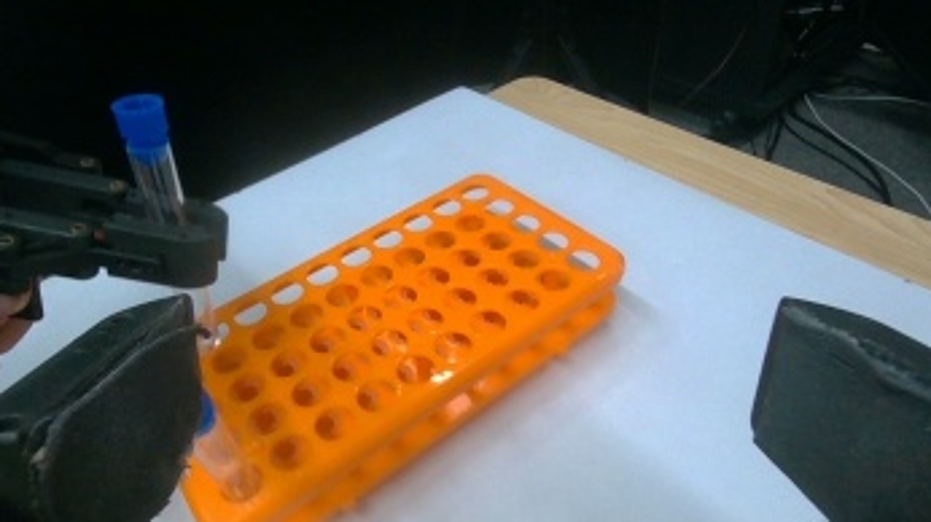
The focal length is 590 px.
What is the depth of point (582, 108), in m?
0.57
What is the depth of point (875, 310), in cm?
32.6
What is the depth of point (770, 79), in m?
1.47
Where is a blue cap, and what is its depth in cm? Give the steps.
Pixel: (138, 108)
Endpoints: (139, 95), (139, 146)
Size in the image = 146 - 95 = 51 px
Actual size ≈ 1.6 cm
Depth = focal length × actual size / size in the image = 590 × 1.6 / 51 = 18.5 cm
